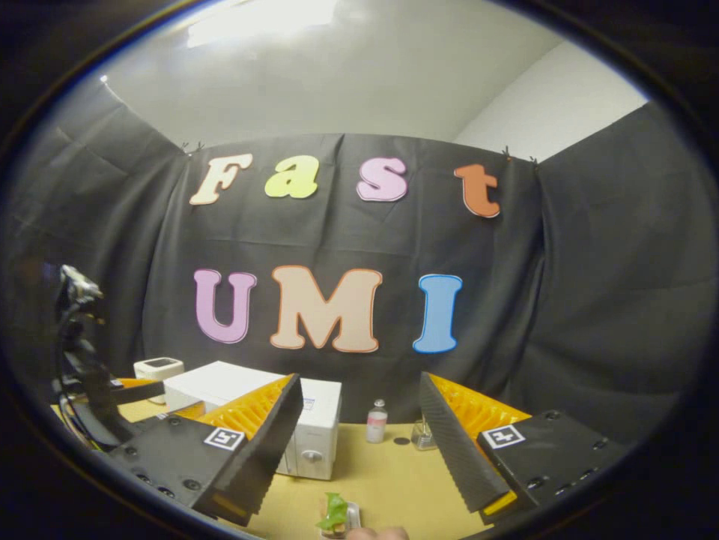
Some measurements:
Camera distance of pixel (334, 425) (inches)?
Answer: Maybe 15.3 inches.
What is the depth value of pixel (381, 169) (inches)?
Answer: Close to 35.3 inches.
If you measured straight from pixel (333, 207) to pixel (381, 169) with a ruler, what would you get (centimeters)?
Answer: Roughly 27.3 centimeters.
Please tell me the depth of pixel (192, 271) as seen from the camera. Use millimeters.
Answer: Its depth is about 806 millimeters.
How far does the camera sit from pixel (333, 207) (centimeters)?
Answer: Depth: 86.7 centimeters.
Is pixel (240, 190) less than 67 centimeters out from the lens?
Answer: No.
